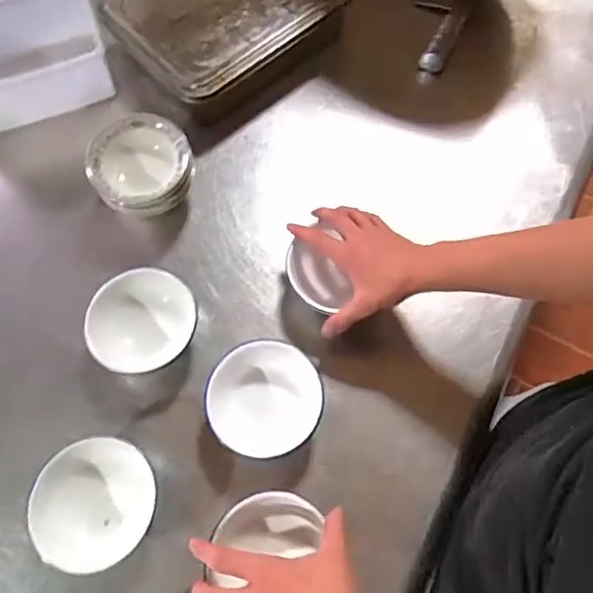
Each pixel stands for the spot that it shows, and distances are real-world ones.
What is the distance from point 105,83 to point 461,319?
0.53m

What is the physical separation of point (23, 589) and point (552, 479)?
1.564 feet

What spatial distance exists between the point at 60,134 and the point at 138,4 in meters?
0.20

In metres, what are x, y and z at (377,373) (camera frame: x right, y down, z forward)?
(0.096, 0.090, 0.664)

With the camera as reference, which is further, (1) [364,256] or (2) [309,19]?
(2) [309,19]

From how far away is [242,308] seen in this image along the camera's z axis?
634mm

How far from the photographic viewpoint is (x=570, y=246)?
1.481ft

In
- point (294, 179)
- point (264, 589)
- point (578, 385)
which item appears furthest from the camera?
point (294, 179)

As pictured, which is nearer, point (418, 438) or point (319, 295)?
point (418, 438)

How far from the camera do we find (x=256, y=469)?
1.853 feet

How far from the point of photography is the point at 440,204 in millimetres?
783

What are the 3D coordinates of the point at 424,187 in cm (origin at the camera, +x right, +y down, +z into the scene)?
(17.5, -14.8, 75.8)

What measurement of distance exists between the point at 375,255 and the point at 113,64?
0.46 m

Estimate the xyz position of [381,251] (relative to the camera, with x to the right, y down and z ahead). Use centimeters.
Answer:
(8.6, -4.6, 55.9)

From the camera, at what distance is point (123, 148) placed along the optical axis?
0.65m

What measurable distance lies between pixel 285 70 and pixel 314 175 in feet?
0.71

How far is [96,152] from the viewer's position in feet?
2.06

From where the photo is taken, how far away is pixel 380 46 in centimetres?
82.0

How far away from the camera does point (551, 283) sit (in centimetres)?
47.0

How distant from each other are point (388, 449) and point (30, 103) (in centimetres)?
59.8

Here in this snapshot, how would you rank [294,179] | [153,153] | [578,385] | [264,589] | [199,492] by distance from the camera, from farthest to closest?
[294,179], [153,153], [199,492], [578,385], [264,589]

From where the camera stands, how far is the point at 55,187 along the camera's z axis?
714 mm

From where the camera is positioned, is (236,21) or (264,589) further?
(236,21)
